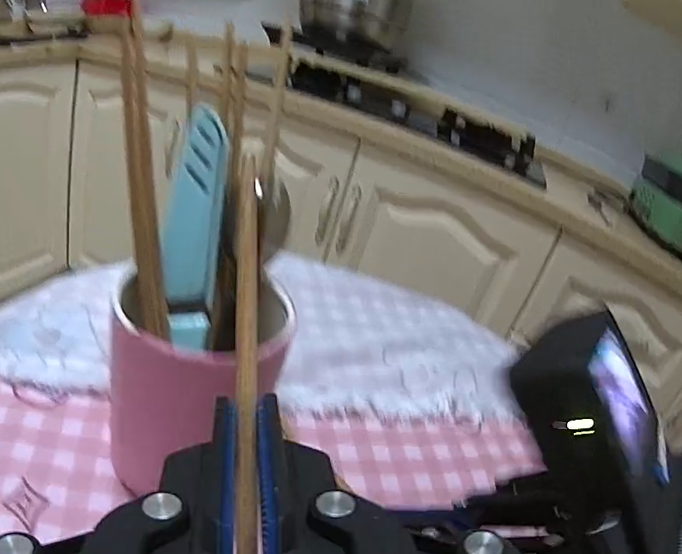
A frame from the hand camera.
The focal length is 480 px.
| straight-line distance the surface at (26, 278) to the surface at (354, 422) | 50.9 in |
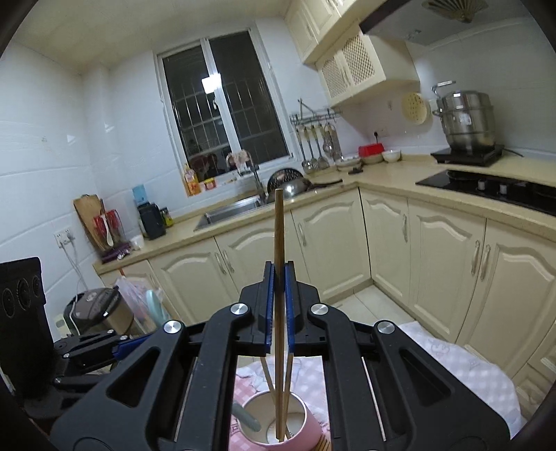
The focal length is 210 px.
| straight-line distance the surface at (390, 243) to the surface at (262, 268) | 28.3 in |
